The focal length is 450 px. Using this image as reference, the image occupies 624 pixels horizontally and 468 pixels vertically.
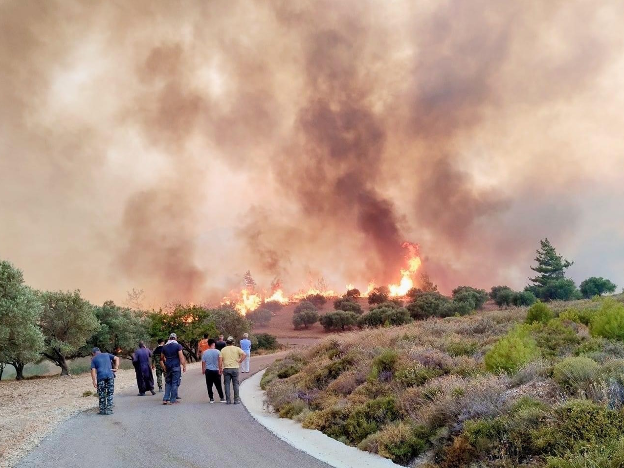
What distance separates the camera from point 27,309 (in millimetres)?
24030

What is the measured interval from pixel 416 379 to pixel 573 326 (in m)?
10.1

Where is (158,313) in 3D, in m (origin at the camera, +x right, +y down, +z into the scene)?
(-16.42, 8.56, 49.00)

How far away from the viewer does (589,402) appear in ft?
24.2

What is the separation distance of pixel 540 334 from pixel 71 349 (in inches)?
1311

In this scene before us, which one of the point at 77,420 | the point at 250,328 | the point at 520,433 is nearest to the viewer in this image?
the point at 520,433

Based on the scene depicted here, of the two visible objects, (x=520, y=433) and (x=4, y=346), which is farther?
(x=4, y=346)

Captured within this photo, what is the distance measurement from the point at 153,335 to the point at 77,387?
22.5 metres

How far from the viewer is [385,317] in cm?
6632

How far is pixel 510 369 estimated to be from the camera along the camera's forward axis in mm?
11311

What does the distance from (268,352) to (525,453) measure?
47.1 m

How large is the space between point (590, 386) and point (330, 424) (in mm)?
6083

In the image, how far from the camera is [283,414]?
1399 centimetres

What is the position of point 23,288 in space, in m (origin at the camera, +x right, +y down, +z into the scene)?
(-15.34, 2.92, 24.55)

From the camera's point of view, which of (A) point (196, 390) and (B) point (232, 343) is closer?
(B) point (232, 343)

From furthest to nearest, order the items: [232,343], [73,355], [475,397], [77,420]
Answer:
[73,355], [232,343], [77,420], [475,397]

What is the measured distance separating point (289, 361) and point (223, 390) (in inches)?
220

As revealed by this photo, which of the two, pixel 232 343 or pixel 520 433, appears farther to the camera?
pixel 232 343

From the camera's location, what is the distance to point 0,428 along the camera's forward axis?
1325 centimetres

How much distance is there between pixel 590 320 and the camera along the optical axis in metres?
19.8

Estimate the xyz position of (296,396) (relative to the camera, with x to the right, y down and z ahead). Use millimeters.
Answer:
(-511, 5487, 15233)

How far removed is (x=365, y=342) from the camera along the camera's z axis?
19967 millimetres

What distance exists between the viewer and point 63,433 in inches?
472
